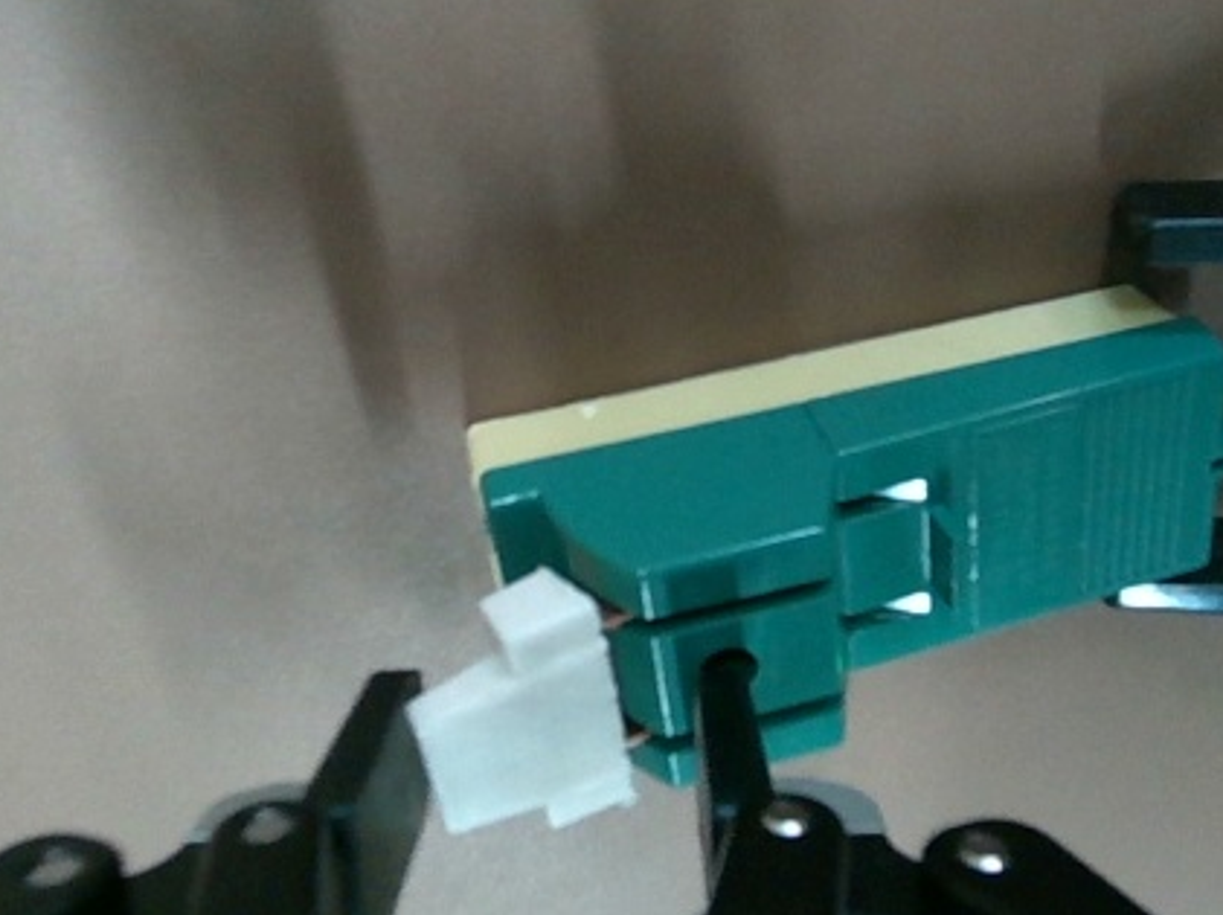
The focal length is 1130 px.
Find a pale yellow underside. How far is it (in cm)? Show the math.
Position in the image: (742, 390)
Edge pixels: (471, 452), (1143, 298)
Span in the image = sqrt((1143 - 471)^2 + (452 - 298)^2) = 689 px
Real span ≈ 11.6 cm
Depth = focal length * real span / span in the image = 1130 * 11.6 / 689 = 19.0 cm
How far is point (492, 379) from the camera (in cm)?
18.2
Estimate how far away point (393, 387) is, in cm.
17.9
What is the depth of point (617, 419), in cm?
18.0
